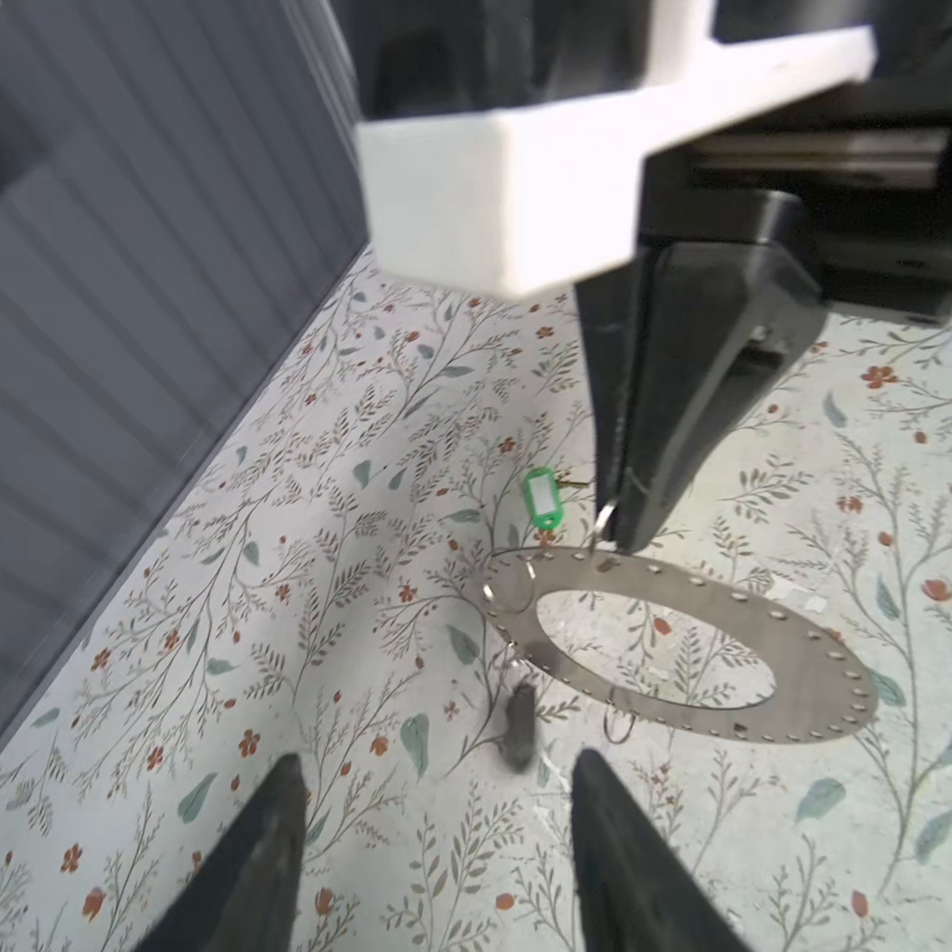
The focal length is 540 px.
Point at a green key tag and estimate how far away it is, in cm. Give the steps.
Location: (542, 497)
Endpoints: (536, 468), (548, 529)
Apparent span = √((548 - 536)² + (529 - 468)²) = 62 px
True span ≈ 4.5 cm
Depth = focal length · true span / apparent span = 540 · 4.5 / 62 = 39.2 cm
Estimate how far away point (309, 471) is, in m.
0.51
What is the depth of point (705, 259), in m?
0.11
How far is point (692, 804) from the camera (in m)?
0.26
